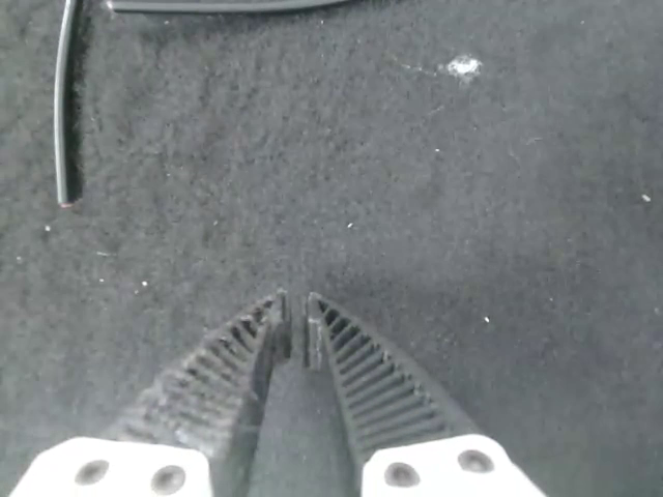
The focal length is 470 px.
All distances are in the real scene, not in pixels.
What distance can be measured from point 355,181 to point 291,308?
0.040 metres

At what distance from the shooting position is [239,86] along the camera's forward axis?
136 mm

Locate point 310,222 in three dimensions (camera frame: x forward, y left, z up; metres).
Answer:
(0.135, 0.004, 0.006)

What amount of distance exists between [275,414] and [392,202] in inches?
2.67

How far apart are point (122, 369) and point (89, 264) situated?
3.1 cm

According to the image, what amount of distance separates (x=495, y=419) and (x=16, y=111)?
164 mm

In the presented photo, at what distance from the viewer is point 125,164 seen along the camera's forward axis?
135mm

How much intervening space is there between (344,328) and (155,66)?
9.2cm

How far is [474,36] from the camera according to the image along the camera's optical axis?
0.137 m

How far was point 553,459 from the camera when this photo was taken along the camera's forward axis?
131mm

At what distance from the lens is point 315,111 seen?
0.136 metres

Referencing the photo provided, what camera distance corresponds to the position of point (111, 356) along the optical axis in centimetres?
13.2

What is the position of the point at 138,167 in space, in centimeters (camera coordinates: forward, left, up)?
(13.5, 5.4, 2.1)

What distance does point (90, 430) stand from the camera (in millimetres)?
131

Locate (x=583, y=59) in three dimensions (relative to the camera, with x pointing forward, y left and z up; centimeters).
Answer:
(13.8, -7.5, 5.3)

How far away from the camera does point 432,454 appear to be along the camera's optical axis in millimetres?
76

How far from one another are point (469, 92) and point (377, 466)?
10.5 cm

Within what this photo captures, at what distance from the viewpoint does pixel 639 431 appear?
0.431 feet
